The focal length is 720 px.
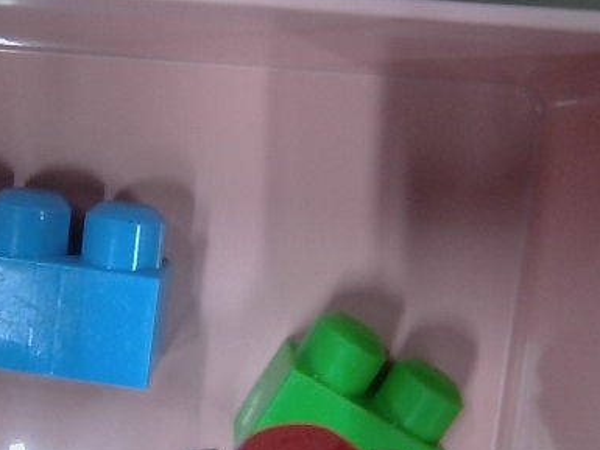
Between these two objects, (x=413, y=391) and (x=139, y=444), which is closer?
(x=413, y=391)

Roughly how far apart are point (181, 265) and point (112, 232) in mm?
38

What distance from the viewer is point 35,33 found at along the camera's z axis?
214 mm

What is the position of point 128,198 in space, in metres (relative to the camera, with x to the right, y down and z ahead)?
(-0.061, -0.009, 0.253)

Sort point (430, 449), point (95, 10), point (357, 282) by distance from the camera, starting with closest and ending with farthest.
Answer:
point (95, 10), point (430, 449), point (357, 282)

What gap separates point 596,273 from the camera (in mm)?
219

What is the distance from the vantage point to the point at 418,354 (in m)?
0.268

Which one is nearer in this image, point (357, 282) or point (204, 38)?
point (204, 38)

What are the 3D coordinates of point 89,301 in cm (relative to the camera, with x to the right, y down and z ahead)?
(-6.6, 2.4, 22.3)

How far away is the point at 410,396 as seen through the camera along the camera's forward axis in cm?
24.1

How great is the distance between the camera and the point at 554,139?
0.825ft

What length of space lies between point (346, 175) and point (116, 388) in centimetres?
11.6

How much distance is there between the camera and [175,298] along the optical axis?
26.0 cm

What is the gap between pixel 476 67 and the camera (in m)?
0.223

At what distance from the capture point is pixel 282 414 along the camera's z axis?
0.773 ft

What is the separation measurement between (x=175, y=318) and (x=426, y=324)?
0.091 meters

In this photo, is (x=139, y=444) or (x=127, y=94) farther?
(x=139, y=444)

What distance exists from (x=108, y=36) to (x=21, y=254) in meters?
0.073

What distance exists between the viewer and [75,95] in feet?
0.810

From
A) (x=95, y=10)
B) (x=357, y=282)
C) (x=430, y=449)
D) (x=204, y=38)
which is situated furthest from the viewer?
(x=357, y=282)

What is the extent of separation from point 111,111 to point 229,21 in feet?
0.313

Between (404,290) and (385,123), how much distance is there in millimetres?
60

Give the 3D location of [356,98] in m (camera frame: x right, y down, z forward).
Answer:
(0.019, -0.043, 0.252)
